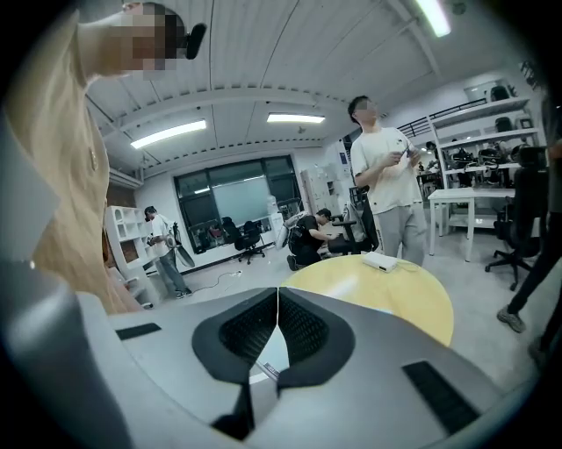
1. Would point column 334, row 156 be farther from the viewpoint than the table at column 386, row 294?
yes
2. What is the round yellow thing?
A table
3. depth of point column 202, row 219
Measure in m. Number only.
3.48
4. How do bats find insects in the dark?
Many bats use echolocation, listening for echoes of their calls.
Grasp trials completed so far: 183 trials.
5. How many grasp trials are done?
183 trials
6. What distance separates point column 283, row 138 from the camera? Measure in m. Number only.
3.59
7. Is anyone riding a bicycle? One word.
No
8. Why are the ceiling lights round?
They're long strips, not round.
